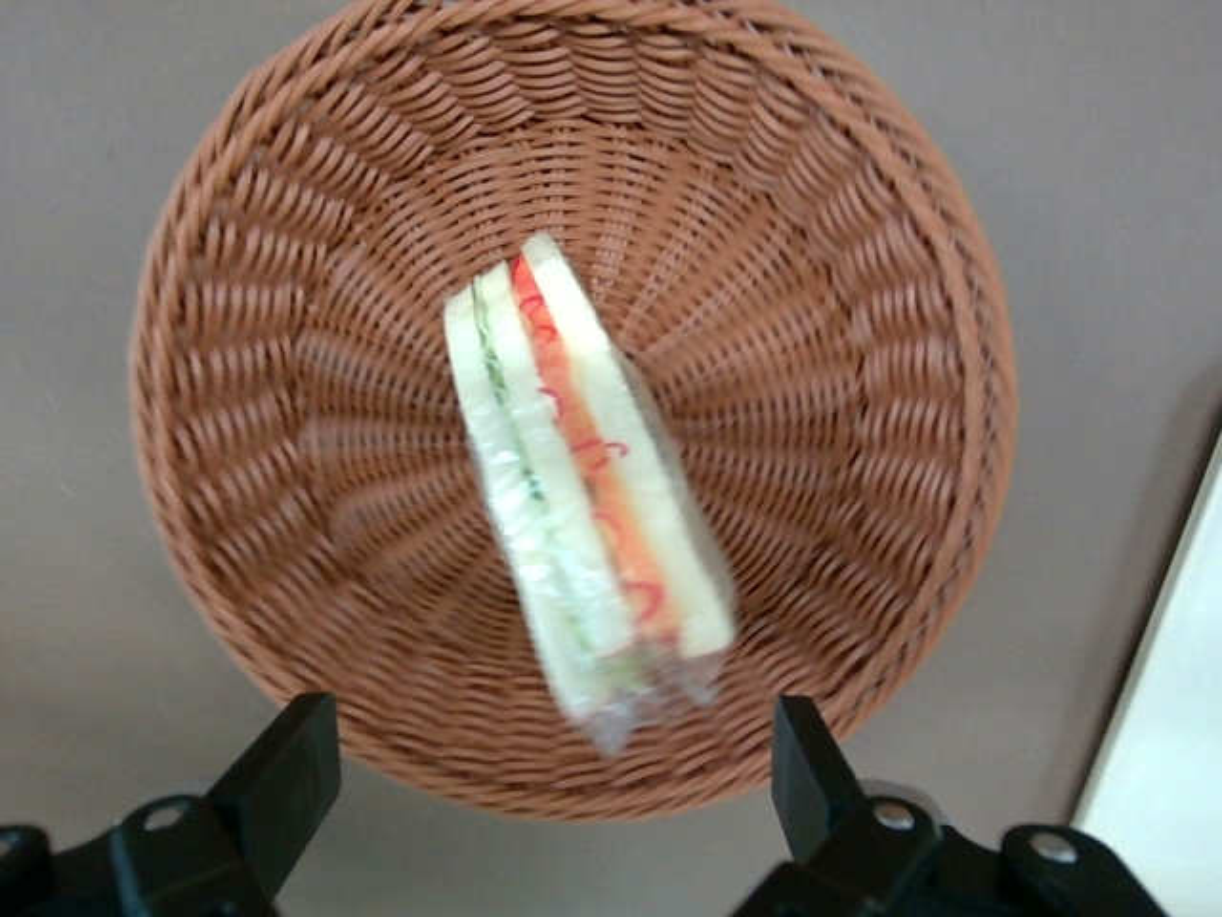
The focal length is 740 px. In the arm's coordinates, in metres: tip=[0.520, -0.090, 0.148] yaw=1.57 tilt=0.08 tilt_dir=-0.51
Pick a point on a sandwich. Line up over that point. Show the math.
Sandwich: pixel (583, 505)
Going straight down, the gripper lands at: (570, 655)
Offset right in the picture ≈ 0.002 m
Offset up in the picture ≈ 0.032 m
Picture right, in the arm's axes = (cos(yaw), sin(yaw)) = (cos(1.57), sin(1.57)) = (0.001, 1.000)
Picture up, in the arm's axes = (-sin(yaw), cos(yaw)) = (-1.000, 0.001)
Move = offset right · picture right + offset up · picture up = 0.002 · (0.001, 1.000) + 0.032 · (-1.000, 0.001) = (-0.032, 0.002) m
Target = tip + move = (0.520, -0.090) + (-0.032, 0.002) = (0.488, -0.088) m
Length of the move = √((-0.032)² + 0.002²) = 0.032 m
Already lined up (within 0.02 m)? 0.032 ≥ 0.02, so no
